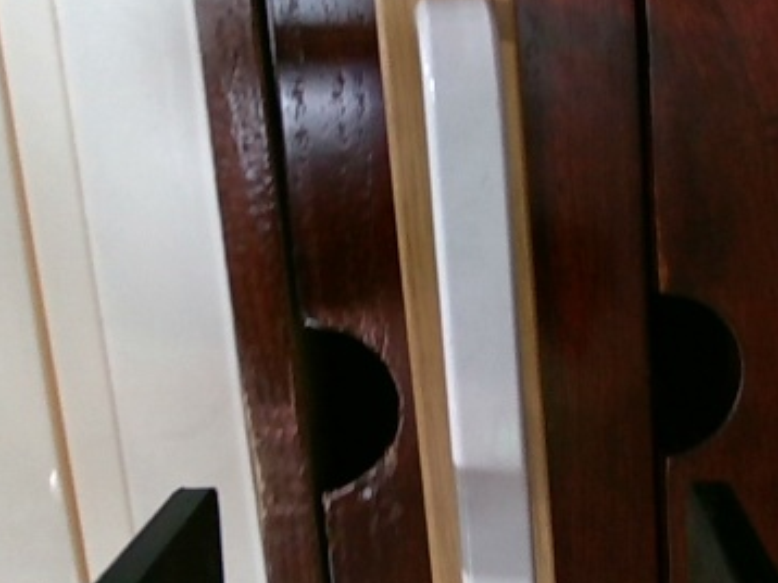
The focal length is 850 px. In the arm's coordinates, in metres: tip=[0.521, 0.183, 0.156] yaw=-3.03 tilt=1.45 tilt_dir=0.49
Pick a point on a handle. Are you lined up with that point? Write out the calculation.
Handle: pixel (479, 375)
Going straight down, the gripper lands at: (474, 457)
Offset right in the picture ≈ -0.005 m
Offset up in the picture ≈ 0.016 m
Picture right, in the arm's axes = (cos(yaw), sin(yaw)) = (cos(-3.03), sin(-3.03)) = (-0.994, -0.111)
Picture up, in the arm's axes = (-sin(yaw), cos(yaw)) = (0.111, -0.994)
Move = offset right · picture right + offset up · picture up = -0.005 · (-0.994, -0.111) + 0.016 · (0.111, -0.994) = (0.007, -0.015) m
Goal = tip + move = (0.521, 0.183) + (0.007, -0.015) = (0.528, 0.168) m
Distance to move = √(0.007² + (-0.015)²) = 0.017 m
Lined up (within 0.02 m)? 0.017 < 0.02, so yes
